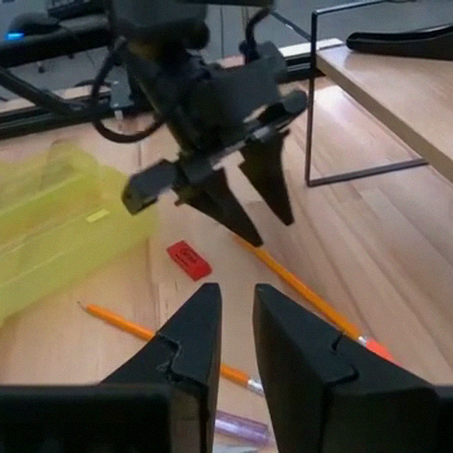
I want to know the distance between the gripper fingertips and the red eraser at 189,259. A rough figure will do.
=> around 28 cm
